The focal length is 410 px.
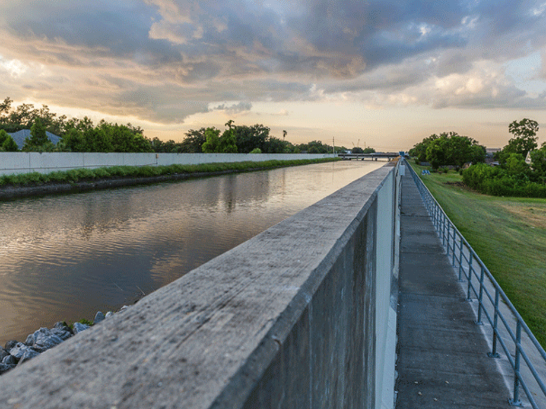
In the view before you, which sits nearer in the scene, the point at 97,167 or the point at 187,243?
the point at 187,243

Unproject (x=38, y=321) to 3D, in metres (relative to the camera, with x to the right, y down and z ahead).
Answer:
(-4.78, 2.40, 8.53)

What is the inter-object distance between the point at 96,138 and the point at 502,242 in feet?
158

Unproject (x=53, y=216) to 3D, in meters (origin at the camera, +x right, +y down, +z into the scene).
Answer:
(-10.29, 0.57, 19.53)

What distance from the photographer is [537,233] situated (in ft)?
76.3

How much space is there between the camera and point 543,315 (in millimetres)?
10119

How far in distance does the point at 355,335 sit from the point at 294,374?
3.73 ft

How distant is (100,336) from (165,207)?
22.7 m

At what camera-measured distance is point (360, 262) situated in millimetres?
2238

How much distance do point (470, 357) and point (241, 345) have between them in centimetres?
689

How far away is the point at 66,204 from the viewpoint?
2315 cm

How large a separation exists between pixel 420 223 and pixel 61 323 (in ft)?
48.2

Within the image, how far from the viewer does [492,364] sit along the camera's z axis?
6.21 m

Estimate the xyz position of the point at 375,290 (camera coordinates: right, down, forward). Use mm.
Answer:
(860, 720, 3345)

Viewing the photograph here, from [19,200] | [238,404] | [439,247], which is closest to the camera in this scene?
[238,404]

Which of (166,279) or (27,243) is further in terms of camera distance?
(27,243)

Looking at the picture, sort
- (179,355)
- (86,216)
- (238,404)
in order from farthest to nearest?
(86,216), (179,355), (238,404)

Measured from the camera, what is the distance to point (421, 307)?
8457 millimetres

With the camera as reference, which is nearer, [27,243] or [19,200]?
[27,243]

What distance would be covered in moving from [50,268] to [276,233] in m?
11.9

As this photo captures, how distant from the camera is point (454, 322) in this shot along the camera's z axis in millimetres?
7728

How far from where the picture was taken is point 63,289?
10.3 metres

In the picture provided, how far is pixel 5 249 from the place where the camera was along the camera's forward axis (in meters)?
13.7
